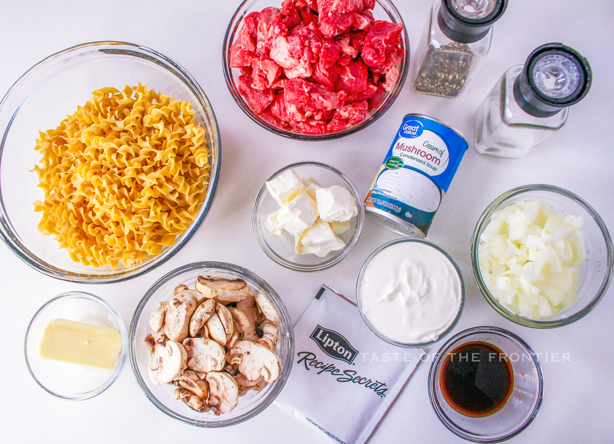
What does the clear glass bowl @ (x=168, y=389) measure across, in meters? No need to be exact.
0.15 meters.
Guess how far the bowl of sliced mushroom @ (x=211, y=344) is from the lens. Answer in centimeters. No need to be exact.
37 centimeters.
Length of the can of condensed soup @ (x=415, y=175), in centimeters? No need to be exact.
10 centimeters.
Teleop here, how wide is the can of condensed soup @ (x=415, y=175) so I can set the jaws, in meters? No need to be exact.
0.06 meters.
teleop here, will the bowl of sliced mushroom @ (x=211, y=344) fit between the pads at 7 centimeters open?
No.
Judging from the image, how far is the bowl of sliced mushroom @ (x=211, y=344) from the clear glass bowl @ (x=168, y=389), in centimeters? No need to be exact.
8 centimeters.
